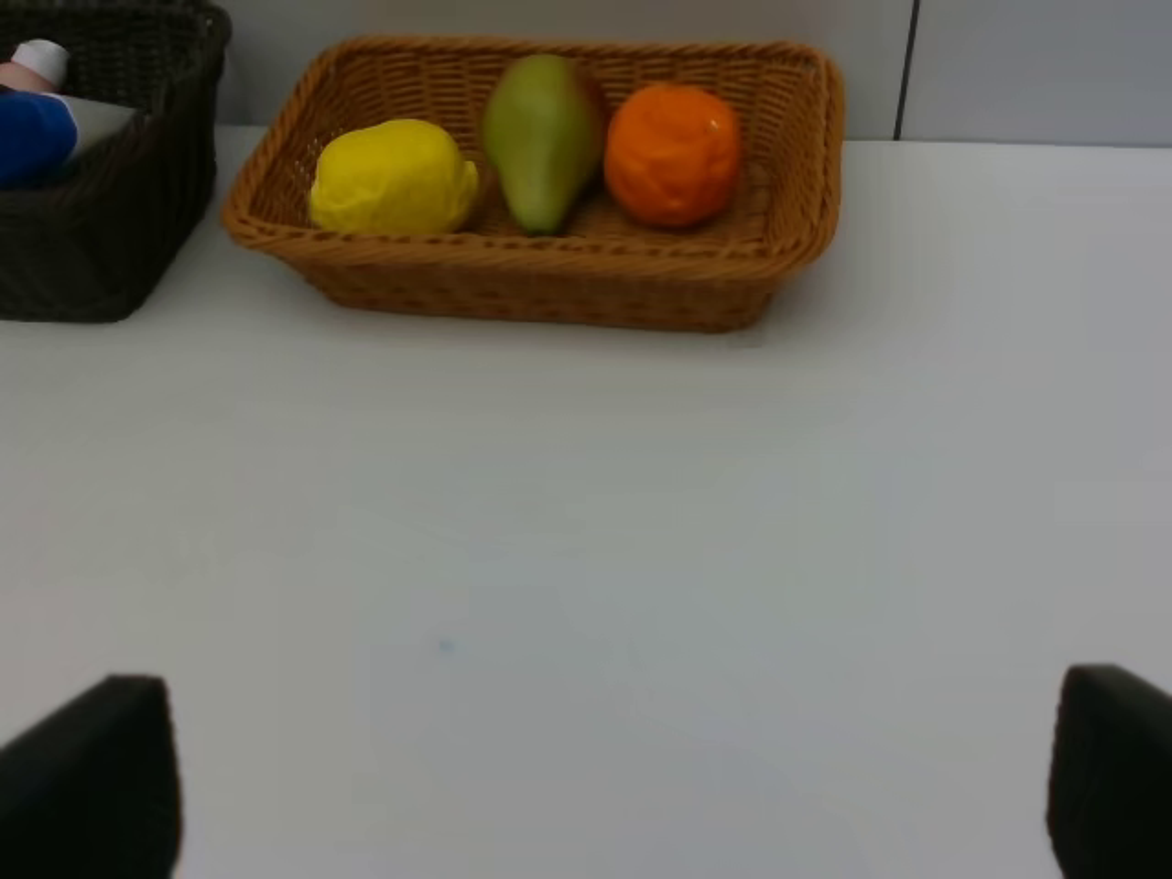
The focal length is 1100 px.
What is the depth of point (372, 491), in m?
0.507
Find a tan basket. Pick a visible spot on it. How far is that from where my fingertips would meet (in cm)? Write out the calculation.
Where the fingertips would meet: at (624, 728), depth: about 12.0 cm
Tan basket: at (550, 275), depth: about 52.9 cm
Forward = object depth - fingertip depth = 52.9 - 12.0 = 40.9 cm
Right of the fingertips: about -2.0 cm
Down from the fingertips: about -11.2 cm
Distance = sqrt(forward^2 + right^2 + down^2) = sqrt(40.9^2 + (-2.0)^2 + (-11.2)^2) = 42.5 cm
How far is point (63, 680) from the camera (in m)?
0.450
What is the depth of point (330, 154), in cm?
56.5
